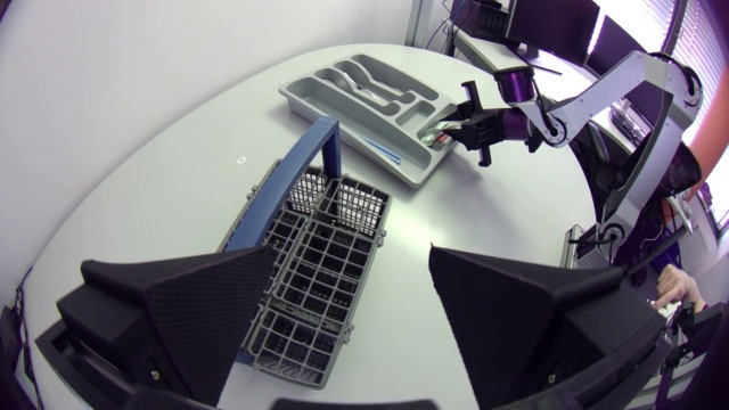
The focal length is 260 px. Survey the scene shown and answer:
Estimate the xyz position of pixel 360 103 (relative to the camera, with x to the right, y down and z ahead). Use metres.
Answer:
(0.014, -0.168, 0.506)

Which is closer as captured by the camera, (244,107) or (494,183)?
(494,183)

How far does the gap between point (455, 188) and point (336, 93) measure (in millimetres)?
312

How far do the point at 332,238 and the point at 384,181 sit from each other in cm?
22.3

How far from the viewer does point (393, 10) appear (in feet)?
3.272

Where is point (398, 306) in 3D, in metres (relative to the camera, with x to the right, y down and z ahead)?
(0.061, 0.165, 0.322)

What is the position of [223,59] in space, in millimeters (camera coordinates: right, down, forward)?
(-342, -332, 560)

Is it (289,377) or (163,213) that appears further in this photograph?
(163,213)

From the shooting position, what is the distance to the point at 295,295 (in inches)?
8.73

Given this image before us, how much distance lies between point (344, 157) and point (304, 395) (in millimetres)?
398

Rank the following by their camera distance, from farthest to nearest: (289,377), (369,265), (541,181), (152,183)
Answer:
(541,181) → (152,183) → (369,265) → (289,377)

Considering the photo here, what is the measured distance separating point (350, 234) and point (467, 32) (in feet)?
4.315

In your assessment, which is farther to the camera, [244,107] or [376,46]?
[376,46]

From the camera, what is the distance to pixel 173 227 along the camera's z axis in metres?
0.362

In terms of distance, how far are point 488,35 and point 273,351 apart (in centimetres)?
148.7

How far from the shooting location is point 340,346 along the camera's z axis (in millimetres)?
189

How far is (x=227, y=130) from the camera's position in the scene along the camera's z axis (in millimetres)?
511

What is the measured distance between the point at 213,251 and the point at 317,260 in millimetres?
208

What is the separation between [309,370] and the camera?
0.592 feet

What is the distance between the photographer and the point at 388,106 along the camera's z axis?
53.5 centimetres

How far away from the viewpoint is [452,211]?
42.3cm

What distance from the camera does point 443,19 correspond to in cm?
124.3

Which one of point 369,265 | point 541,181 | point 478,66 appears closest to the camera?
point 369,265
